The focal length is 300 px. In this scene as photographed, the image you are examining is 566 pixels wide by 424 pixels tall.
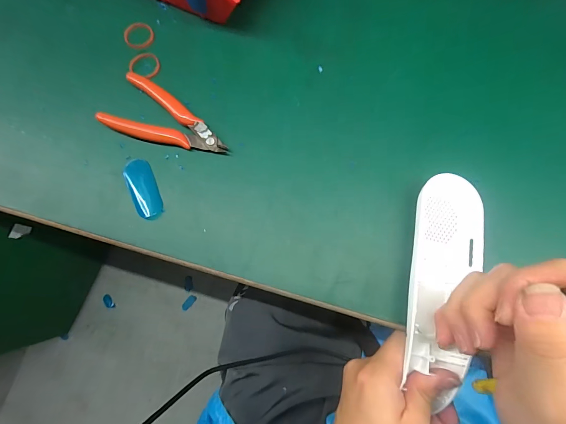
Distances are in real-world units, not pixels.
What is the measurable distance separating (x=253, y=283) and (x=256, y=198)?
0.073 meters

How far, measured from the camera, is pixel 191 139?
27.4 centimetres

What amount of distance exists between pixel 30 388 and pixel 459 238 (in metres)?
1.373

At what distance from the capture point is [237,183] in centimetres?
26.9

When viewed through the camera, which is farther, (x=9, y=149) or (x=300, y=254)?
(x=9, y=149)

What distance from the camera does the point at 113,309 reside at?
101.9cm

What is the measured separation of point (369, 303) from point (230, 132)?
192 millimetres

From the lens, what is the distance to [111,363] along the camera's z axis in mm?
1011

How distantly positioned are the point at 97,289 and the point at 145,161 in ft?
3.081

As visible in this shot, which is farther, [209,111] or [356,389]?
[209,111]

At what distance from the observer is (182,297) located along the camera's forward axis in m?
1.001

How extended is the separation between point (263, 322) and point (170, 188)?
0.243 meters

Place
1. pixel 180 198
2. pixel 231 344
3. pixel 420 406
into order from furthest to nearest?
1. pixel 231 344
2. pixel 180 198
3. pixel 420 406

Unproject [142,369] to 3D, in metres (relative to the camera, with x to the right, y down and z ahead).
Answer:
(-0.458, 0.515, 0.981)

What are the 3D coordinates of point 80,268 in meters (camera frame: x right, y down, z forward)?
(-0.680, 0.192, 1.011)

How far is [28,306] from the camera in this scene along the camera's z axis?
875 mm

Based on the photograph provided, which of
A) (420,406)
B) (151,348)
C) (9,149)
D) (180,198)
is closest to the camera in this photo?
(420,406)

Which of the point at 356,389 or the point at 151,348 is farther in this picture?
the point at 151,348

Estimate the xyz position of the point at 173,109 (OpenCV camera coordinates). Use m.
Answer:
(-0.100, -0.094, 0.274)

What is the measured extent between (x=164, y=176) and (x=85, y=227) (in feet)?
0.264

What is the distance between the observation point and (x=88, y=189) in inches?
10.70

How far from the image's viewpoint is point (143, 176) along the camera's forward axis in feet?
0.895

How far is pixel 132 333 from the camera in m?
0.995
